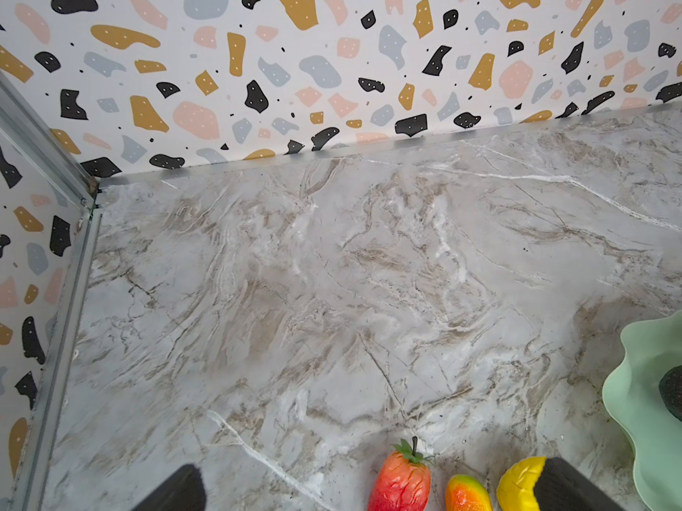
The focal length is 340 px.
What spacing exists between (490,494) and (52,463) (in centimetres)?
43.4

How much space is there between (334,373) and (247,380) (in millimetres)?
96

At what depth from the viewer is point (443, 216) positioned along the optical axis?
0.488 m

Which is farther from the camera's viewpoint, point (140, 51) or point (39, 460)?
point (140, 51)

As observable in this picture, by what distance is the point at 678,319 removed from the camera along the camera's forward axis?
317 mm

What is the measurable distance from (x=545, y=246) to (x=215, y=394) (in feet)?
1.473

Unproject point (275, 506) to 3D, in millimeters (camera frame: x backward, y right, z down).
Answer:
(-313, -61, 223)

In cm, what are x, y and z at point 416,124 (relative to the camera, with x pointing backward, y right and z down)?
(-59.6, 13.1, -20.6)

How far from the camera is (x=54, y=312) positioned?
493 mm

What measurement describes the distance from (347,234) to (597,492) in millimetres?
421

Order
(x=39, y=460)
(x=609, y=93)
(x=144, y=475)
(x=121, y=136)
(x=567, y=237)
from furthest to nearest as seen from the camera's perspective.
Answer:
1. (x=609, y=93)
2. (x=121, y=136)
3. (x=567, y=237)
4. (x=39, y=460)
5. (x=144, y=475)

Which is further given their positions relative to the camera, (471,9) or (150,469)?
(471,9)

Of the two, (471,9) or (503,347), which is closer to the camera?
(503,347)

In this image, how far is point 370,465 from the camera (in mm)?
325

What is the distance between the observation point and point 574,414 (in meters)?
0.334

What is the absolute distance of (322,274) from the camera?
448 mm

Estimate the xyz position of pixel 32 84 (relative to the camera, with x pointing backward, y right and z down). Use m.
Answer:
(-0.471, -0.371, -0.192)

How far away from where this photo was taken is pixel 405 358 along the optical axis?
1.250ft

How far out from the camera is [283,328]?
412 mm

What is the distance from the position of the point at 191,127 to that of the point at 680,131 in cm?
79.8

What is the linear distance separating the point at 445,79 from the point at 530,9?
0.439ft

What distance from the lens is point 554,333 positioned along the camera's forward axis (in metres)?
0.383

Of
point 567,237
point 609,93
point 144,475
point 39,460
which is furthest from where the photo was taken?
point 609,93
